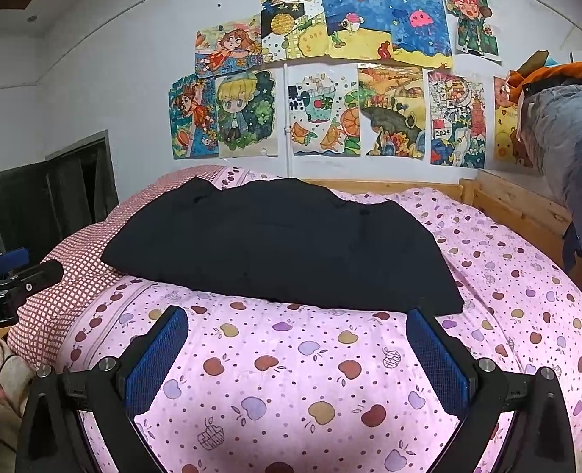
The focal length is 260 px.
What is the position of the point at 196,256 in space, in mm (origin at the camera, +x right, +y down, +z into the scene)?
(-122, 26, 325)

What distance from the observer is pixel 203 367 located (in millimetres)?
197

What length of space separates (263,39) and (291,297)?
978 millimetres

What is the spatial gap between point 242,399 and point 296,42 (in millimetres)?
1052

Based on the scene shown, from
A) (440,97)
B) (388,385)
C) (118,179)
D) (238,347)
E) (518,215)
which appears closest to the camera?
(388,385)

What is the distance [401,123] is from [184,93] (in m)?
0.91

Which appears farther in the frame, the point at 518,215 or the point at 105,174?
the point at 105,174

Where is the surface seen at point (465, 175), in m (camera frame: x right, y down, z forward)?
(0.695, -0.241, 0.857)

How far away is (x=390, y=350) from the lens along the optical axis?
0.22 metres

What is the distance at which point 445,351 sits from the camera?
72 millimetres

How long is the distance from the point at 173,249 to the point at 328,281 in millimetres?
212

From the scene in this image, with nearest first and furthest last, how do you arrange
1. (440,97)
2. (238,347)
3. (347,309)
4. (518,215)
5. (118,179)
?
(238,347), (347,309), (518,215), (440,97), (118,179)

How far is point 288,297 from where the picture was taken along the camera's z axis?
304mm

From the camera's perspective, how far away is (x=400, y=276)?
29.4cm

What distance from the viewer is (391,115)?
843mm

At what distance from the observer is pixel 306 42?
0.78 m

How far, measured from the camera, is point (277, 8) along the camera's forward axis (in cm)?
73.4

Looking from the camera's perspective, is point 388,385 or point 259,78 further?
point 259,78

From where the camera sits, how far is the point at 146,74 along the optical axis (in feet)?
3.10

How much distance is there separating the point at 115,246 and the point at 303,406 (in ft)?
1.17

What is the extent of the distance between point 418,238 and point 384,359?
0.21 m

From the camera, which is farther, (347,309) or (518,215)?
(518,215)

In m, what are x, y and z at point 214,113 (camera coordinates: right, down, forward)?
(-0.318, -0.507, 0.966)
